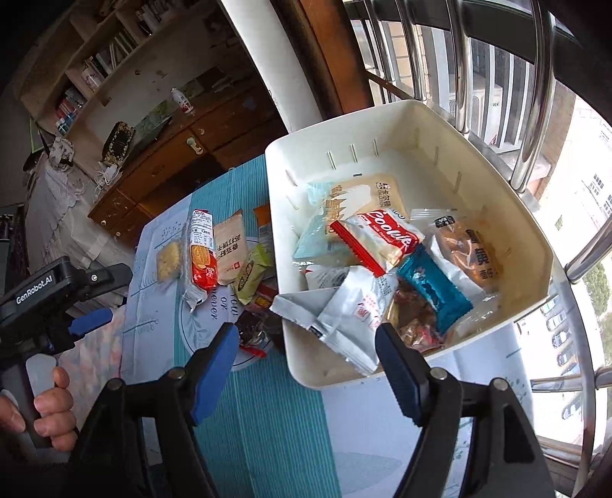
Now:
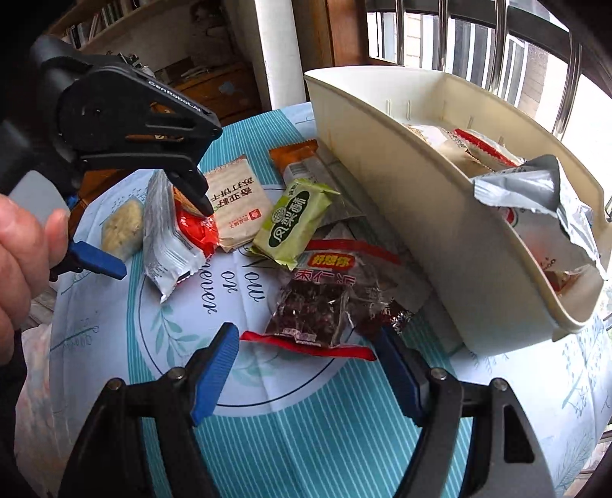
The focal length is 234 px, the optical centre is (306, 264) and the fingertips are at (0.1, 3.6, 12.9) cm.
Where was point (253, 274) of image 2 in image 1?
[234, 300]
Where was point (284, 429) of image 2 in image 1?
[234, 381]
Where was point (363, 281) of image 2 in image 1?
[271, 316]
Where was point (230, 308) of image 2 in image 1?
[223, 317]
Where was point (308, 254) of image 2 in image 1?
[257, 295]
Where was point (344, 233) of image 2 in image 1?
[275, 284]
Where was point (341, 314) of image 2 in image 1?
[255, 333]
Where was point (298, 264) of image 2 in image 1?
[251, 300]
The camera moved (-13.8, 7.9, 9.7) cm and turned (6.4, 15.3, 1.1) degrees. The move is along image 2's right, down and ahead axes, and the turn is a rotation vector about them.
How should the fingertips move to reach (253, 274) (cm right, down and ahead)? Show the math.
Match in image 1: (234, 300)
Lens distortion: small
With the camera's turn undone = (234, 300) rotated by (-6.4, -15.3, -1.1) degrees = (155, 337)
Disparity in x = 155 − 253 = -98 px
Pixels from centre = 155 − 306 = -151 px
Depth = (focal length × move right − pixels from centre × move ahead) / disparity = (234 × (-13.8) − (-151) × 9.7) / (-98) = (-3229.2 − (-1464.7)) / (-98) = -1764.5 / (-98) = 18.0 cm
Right of the camera = (x − centre x) × depth / focal length = (253 − 306) × 18.0 / 234 = -4.1 cm
Down from the camera = (y − centre y) × depth / focal length = (274 − 264) × 18.0 / 234 = 0.8 cm
Offset = (right, down, depth) − fingertips = (-4.1, 0.8, 18.0) − (0.1, 3.6, 12.9) = (-4.2, -2.8, 5.1) cm
Between the fingers? no
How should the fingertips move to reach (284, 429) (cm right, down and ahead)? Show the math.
Match in image 1: (234, 381)
Lens distortion: too large to triangulate
Depth by eye ≈ 11.2 cm
Right of the camera ≈ -1.3 cm
Down from the camera ≈ 9.7 cm
Offset = (right, down, depth) − fingertips = (-1.3, 9.7, 11.2) − (0.1, 3.6, 12.9) = (-1.4, 6.1, -1.7) cm
Between the fingers? no
